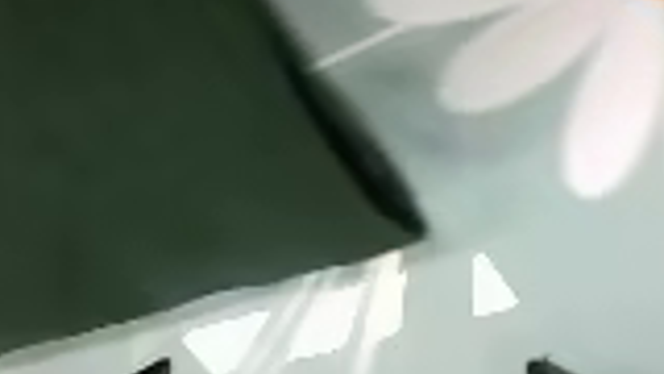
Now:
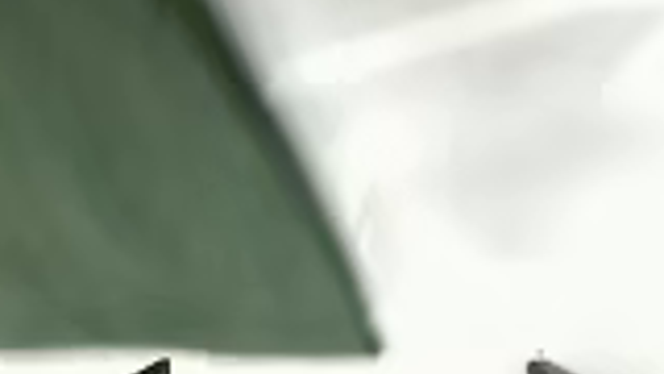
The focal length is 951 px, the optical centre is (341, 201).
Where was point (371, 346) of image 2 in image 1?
moved
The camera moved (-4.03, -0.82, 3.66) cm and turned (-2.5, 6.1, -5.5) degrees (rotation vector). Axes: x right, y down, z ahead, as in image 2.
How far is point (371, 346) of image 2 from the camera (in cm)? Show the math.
In image 1: it moved, so can't triangulate
Depth ≈ 22.5 cm
